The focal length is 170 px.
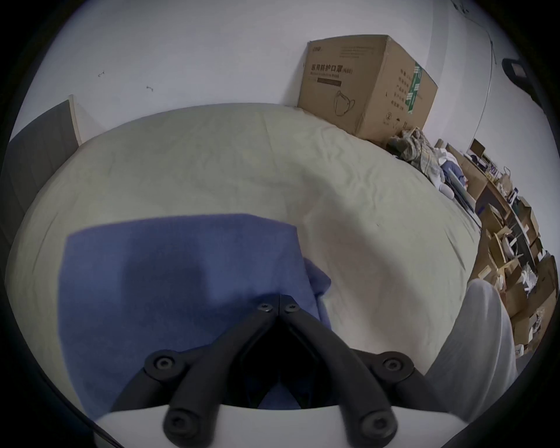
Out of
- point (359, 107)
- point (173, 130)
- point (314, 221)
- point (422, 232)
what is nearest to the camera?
point (314, 221)

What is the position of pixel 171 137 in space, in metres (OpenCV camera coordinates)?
(-0.271, -0.217, 0.318)

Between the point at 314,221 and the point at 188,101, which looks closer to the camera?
the point at 314,221

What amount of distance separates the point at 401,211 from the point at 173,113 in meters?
0.938

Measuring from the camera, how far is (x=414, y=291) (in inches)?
5.82

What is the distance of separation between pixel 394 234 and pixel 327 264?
0.422 feet

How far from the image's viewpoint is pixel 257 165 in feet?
0.840

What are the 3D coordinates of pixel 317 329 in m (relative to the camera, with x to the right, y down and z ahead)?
(0.017, 0.050, 0.067)

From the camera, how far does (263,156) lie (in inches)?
11.08

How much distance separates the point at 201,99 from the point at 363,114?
33.34 inches

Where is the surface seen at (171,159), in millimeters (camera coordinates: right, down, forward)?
(-197, -118, 243)

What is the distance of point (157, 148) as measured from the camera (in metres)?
0.273

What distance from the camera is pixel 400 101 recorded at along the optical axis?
18.25 inches

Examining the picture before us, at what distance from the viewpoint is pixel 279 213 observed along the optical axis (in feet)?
0.627

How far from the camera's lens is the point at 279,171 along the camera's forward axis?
0.829ft

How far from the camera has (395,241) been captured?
7.66 inches

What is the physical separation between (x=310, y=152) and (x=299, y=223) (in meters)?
0.218

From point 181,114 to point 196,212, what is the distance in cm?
66.9

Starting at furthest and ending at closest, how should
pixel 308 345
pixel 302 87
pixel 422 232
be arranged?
pixel 302 87 > pixel 422 232 > pixel 308 345

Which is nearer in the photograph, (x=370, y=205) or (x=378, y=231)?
(x=378, y=231)

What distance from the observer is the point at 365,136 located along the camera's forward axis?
586 mm

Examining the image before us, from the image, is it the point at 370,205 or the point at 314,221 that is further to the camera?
the point at 370,205

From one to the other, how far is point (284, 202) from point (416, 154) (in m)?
0.615
